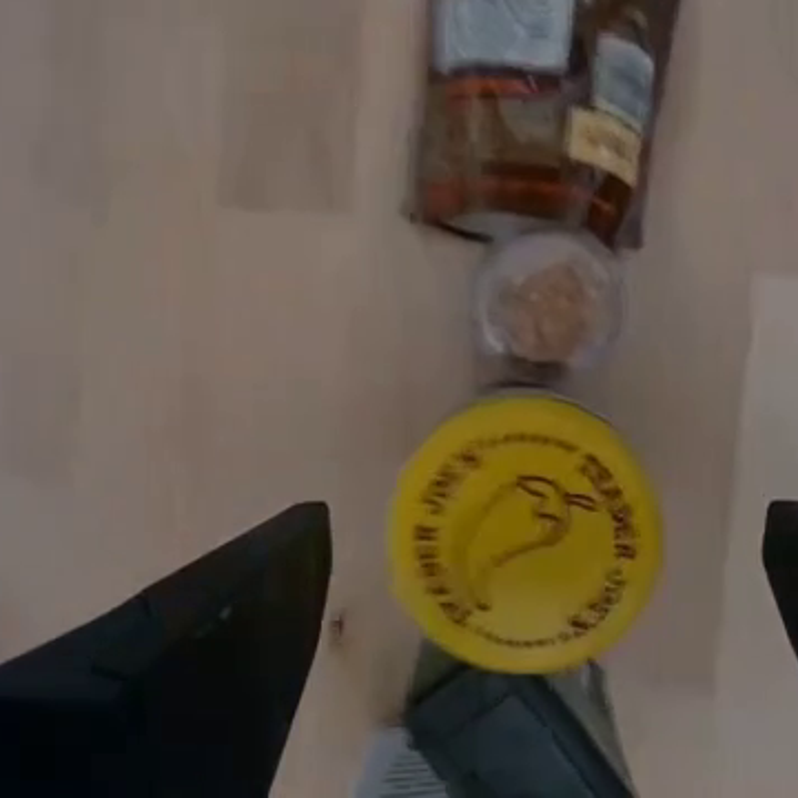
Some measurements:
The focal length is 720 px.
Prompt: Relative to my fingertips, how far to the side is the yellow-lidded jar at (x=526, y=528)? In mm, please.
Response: It comes to 3mm to the left.

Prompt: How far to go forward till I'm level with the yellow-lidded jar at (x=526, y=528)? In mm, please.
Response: Close to 11mm.

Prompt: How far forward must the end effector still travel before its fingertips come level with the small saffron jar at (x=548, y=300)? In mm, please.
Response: 71mm.

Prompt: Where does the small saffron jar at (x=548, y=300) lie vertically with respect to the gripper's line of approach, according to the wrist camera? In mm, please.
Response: About 21mm up.

